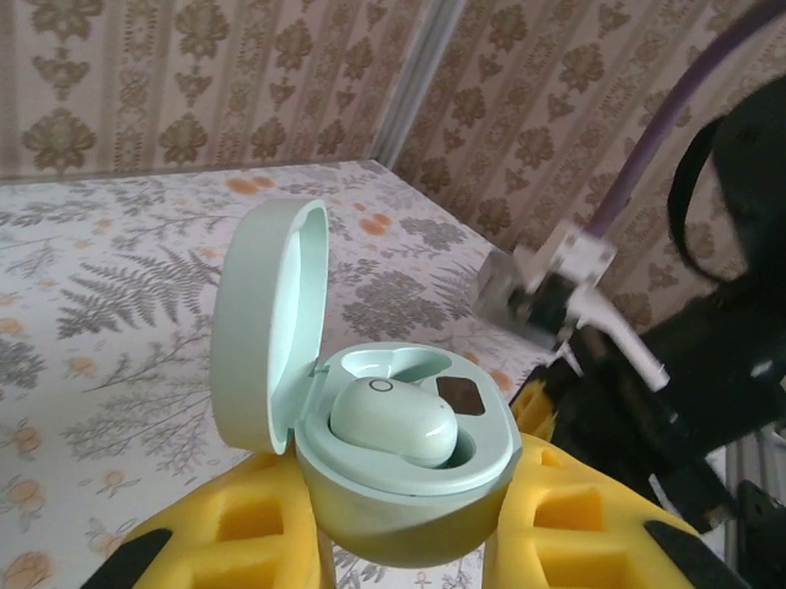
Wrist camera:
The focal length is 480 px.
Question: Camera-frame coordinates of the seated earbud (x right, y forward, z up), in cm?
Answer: (-0.3, 7.5, -1.9)

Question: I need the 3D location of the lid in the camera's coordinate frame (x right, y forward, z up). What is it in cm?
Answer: (-1.6, 6.1, -0.3)

